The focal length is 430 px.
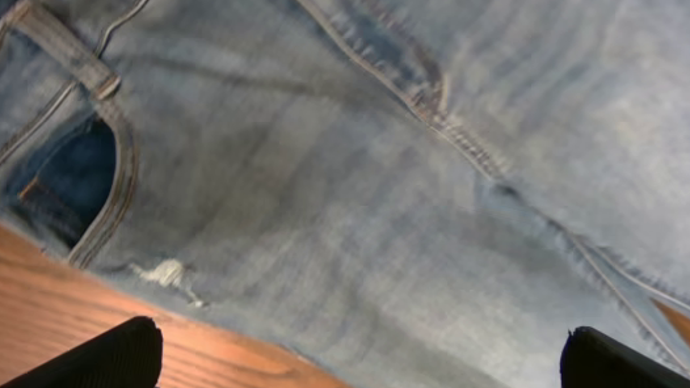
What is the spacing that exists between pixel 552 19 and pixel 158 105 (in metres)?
0.24

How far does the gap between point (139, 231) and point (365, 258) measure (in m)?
0.14

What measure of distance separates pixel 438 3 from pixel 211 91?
0.14m

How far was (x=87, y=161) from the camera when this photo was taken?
22.7 cm

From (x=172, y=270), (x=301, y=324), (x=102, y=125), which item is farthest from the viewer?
(x=301, y=324)

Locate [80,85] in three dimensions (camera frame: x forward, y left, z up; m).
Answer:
(0.224, 0.136, 0.056)

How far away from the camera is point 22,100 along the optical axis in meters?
0.22

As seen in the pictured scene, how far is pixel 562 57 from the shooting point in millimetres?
264

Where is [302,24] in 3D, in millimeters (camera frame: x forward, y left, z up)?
(234, 23, 93)

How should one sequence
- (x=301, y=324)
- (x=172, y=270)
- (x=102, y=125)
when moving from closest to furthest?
1. (x=102, y=125)
2. (x=172, y=270)
3. (x=301, y=324)

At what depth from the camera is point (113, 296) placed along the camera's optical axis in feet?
0.85

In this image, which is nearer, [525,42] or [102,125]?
[102,125]

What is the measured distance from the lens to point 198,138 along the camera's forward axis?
241 millimetres

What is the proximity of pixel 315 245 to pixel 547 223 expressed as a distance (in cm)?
16.5

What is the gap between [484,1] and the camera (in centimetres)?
24.7

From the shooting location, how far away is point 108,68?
224mm

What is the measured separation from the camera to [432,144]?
266 mm

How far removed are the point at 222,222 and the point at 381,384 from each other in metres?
0.17

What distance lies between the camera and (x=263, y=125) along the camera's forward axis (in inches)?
9.66

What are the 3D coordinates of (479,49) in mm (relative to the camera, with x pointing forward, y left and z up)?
(254, -82, 88)

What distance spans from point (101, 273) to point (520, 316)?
283 mm

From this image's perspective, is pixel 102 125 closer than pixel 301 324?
Yes
